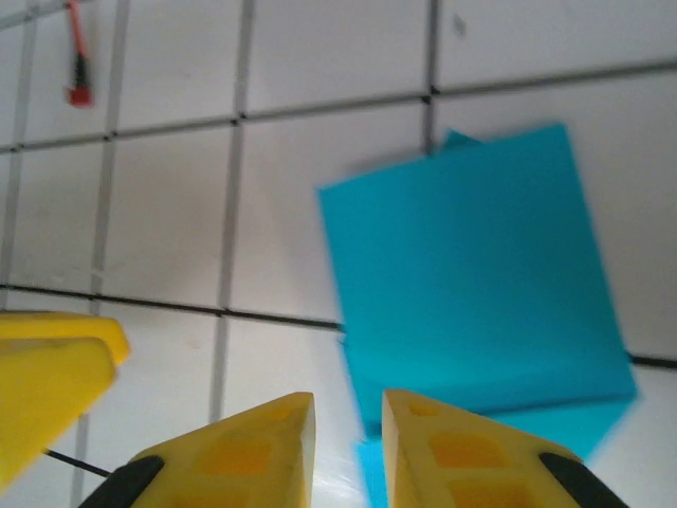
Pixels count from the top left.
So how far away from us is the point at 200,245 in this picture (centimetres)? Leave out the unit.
22.2

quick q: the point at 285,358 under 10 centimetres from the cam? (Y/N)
N

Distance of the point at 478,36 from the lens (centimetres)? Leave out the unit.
16.8

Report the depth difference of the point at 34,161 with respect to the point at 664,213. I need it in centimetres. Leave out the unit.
15.5

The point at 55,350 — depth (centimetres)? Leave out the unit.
11.1

